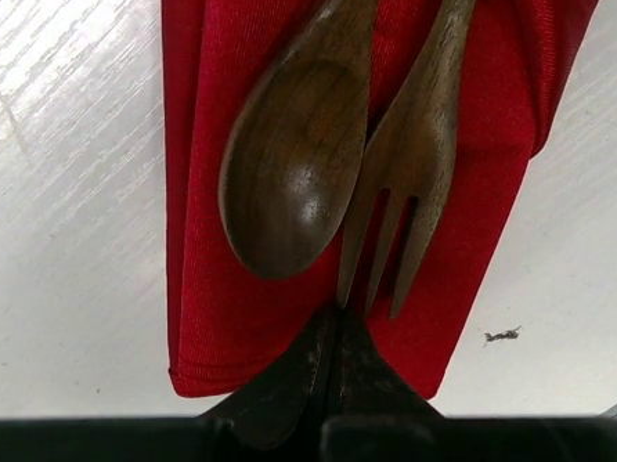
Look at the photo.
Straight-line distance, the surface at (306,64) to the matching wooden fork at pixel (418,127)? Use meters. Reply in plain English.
Roughly 0.029 m.
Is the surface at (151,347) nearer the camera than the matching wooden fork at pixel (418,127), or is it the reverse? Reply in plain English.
The matching wooden fork at pixel (418,127).
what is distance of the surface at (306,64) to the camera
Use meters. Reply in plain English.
That's 0.111 m.
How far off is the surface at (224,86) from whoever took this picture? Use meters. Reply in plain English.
Estimated at 0.119 m.
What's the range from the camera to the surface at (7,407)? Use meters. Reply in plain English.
I'd say 0.164 m.
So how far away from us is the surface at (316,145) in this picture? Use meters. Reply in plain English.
0.113 m.
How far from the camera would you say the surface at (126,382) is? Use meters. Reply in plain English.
It's 0.164 m away.
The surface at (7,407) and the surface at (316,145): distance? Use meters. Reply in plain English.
I'd say 0.125 m.
